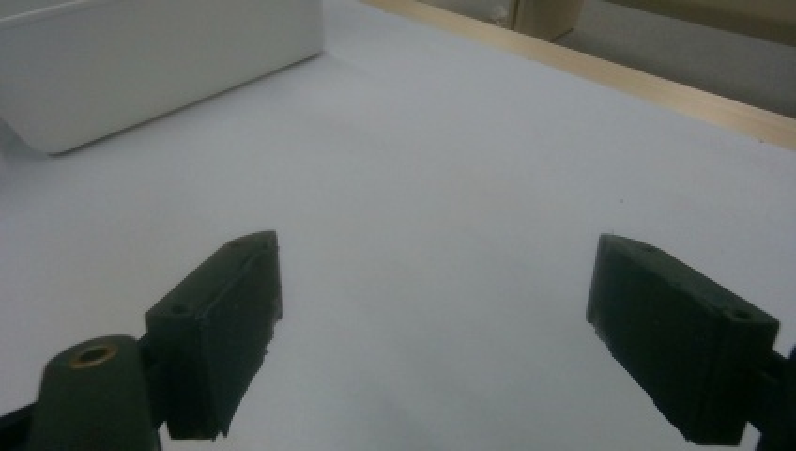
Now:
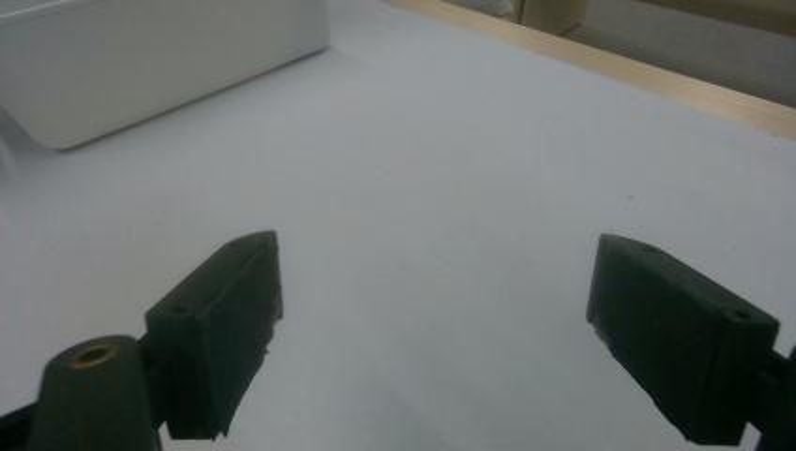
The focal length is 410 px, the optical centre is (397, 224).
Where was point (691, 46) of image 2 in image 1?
[682, 52]
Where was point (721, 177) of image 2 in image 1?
[711, 182]
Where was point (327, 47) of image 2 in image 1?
[321, 53]
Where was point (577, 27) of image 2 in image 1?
[569, 32]
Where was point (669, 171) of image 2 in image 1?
[660, 176]
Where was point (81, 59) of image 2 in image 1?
[77, 62]
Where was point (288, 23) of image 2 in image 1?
[284, 28]
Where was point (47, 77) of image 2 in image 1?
[43, 81]
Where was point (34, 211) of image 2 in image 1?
[28, 214]
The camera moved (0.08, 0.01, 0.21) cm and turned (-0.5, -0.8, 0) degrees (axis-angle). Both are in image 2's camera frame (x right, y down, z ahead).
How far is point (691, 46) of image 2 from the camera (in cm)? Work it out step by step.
In image 1: (682, 52)
Lens distortion: small
With the camera's turn undone = (682, 52) rotated by (0.5, 0.8, 0) degrees = (692, 46)
Parallax in x = 692 - 691 = 1 px, too small to triangulate
Depth ≈ 188.0 cm
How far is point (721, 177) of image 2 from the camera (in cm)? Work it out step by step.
In image 1: (711, 182)
Lens distortion: small
With the camera's turn undone = (711, 182) rotated by (0.5, 0.8, 0) degrees = (720, 178)
Parallax in x = 720 - 721 = -1 px, too small to triangulate
Depth ≈ 26.5 cm
